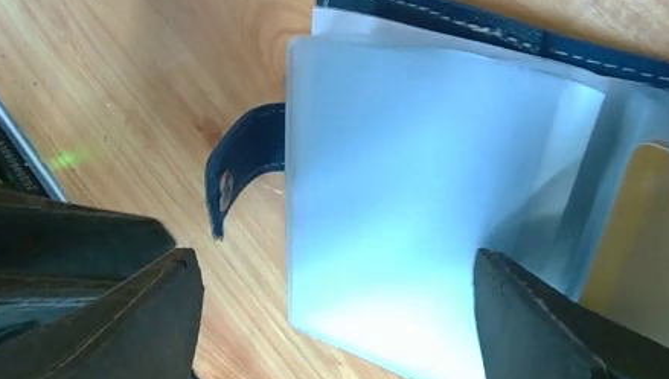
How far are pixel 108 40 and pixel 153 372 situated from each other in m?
0.164

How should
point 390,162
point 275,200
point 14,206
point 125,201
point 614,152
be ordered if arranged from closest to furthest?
1. point 614,152
2. point 390,162
3. point 14,206
4. point 275,200
5. point 125,201

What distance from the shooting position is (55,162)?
0.307 m

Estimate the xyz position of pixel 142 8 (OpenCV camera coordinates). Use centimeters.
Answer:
(-6.4, -6.0, 21.7)

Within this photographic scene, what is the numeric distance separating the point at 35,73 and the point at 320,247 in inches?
7.65

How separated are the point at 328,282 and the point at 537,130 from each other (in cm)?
6.7

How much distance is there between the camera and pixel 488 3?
0.439 feet

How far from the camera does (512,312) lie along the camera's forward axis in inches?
4.45

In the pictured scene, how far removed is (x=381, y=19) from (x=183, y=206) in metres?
0.125

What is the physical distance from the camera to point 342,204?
15.3 centimetres

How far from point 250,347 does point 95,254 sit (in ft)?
0.273

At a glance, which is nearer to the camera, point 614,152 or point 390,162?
point 614,152

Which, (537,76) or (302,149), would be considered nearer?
(537,76)

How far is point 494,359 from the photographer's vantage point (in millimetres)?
126

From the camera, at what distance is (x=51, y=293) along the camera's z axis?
0.155 metres

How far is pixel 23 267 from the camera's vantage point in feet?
0.585

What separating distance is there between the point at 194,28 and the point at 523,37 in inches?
4.35

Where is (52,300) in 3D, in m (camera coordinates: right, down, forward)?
(-0.067, 0.026, 0.155)

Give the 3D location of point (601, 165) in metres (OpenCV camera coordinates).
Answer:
(0.050, -0.005, 0.122)

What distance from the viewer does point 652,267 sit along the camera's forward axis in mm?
114

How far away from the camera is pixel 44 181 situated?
1.056 ft

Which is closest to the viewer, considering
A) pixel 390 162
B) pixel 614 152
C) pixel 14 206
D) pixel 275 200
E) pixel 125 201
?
pixel 614 152

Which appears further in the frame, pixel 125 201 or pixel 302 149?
pixel 125 201
